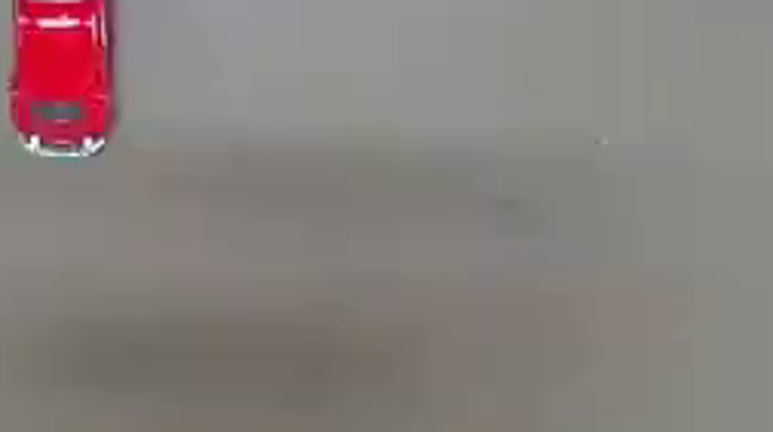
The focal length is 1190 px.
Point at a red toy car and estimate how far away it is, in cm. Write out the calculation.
Location: (62, 22)
Endpoints: (13, 24), (115, 24)
Apparent size = 115 − 13 = 102 px
Actual size ≈ 4.4 cm
Distance = focal length × actual size / apparent size = 1190 × 4.4 / 102 = 51.3 cm
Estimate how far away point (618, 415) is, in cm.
58.9
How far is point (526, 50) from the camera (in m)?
0.542
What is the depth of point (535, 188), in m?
0.559
